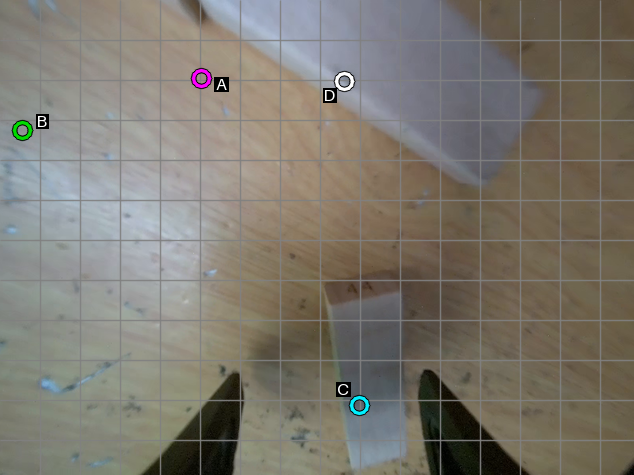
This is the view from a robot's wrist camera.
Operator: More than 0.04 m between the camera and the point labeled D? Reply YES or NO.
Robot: YES
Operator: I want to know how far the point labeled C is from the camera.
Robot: 0.097 m
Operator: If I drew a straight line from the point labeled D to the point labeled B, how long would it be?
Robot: 0.084 m
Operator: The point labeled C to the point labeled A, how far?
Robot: 0.110 m
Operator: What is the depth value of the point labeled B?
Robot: 0.071 m
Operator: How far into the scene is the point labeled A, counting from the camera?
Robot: 0.072 m
